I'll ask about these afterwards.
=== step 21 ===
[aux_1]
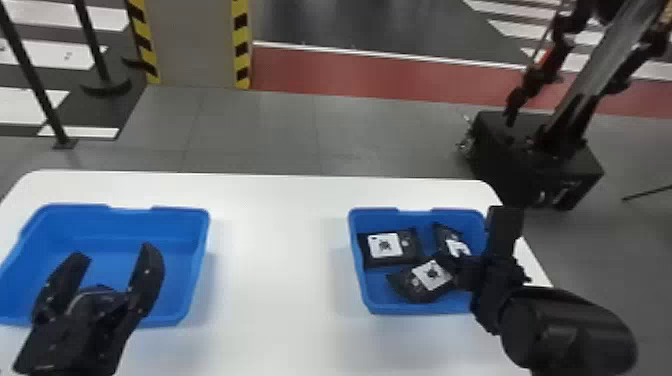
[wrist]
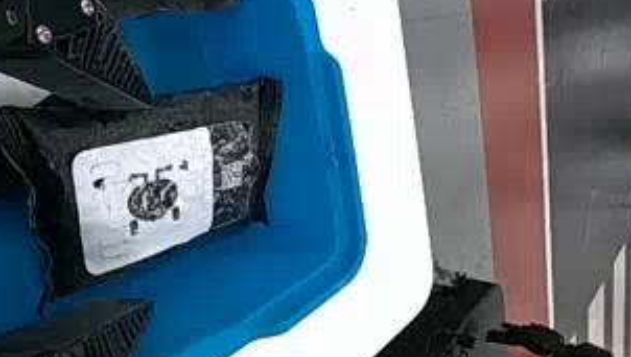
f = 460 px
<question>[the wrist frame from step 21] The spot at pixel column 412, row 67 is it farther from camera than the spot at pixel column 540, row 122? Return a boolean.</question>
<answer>False</answer>
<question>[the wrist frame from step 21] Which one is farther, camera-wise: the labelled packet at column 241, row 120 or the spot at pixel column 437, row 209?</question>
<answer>The spot at pixel column 437, row 209</answer>
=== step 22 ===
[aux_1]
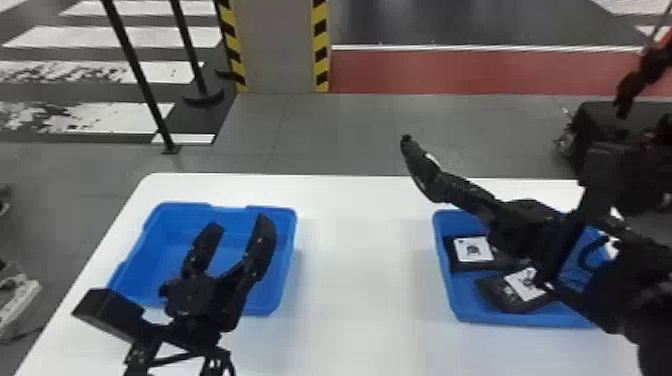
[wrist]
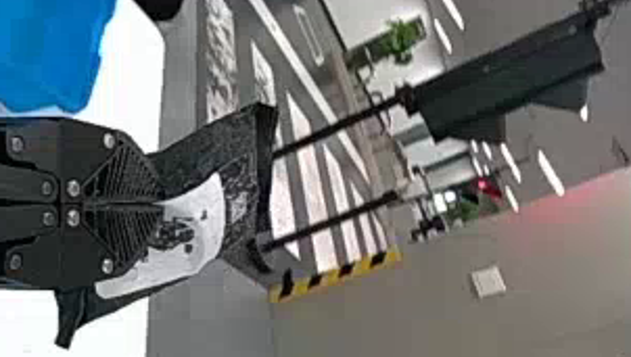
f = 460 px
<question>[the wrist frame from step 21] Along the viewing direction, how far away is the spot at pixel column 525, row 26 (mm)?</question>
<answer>2526 millimetres</answer>
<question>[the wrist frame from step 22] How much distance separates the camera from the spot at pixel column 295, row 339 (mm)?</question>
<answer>2334 millimetres</answer>
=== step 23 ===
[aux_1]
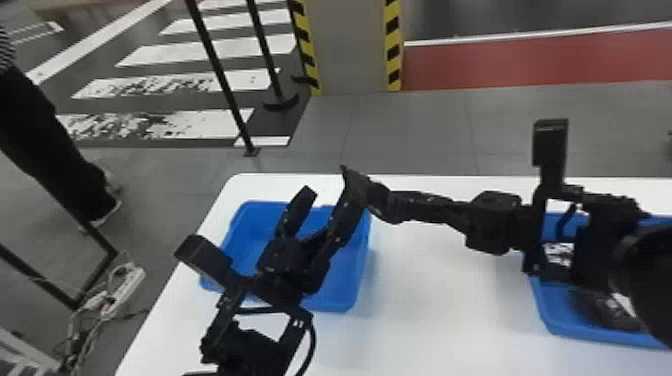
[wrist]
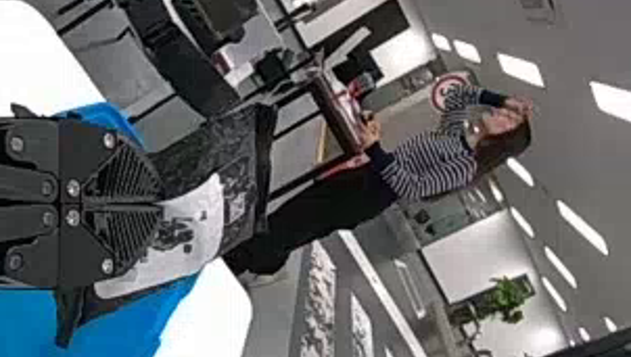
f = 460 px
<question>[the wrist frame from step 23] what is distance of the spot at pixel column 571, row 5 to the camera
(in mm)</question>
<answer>3391 millimetres</answer>
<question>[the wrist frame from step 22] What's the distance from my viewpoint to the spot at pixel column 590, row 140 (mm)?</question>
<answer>4633 millimetres</answer>
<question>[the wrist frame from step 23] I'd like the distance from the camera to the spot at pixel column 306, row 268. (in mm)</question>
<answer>3586 millimetres</answer>
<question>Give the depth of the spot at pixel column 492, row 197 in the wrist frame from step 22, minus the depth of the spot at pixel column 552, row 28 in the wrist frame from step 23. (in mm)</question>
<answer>3452 millimetres</answer>
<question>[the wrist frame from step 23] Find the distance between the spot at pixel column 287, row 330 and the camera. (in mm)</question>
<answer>2674 millimetres</answer>
